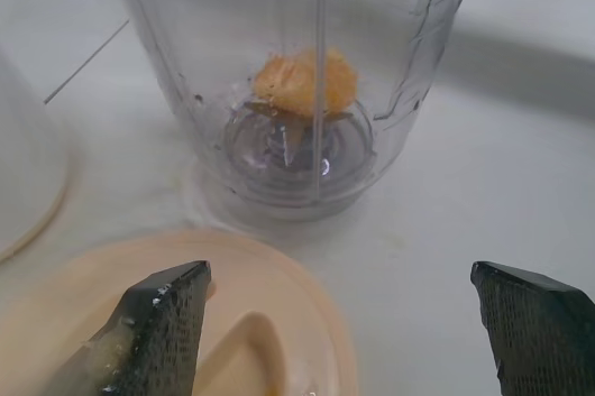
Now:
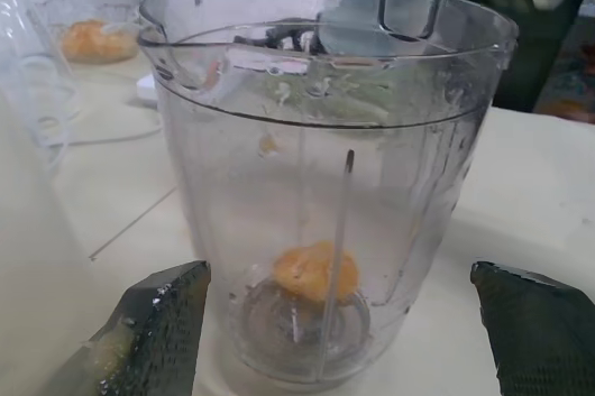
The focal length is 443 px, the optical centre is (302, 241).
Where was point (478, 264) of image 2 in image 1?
on the gripper
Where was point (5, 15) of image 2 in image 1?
out of view
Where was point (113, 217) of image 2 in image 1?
[66, 52]
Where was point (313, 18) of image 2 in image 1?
out of view
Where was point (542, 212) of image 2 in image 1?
[572, 4]
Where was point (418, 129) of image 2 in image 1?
out of view
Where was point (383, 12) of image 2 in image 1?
out of view
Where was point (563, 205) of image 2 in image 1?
out of view
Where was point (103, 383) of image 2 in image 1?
on the gripper
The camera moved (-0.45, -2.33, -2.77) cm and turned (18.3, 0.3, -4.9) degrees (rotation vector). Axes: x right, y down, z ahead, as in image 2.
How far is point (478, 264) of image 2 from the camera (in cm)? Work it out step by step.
In image 1: it moves with the camera, so can't triangulate
Estimated depth: about 9.9 cm
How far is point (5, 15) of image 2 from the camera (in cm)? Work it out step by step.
In image 1: out of view, so can't triangulate
Estimated depth: about 43.6 cm
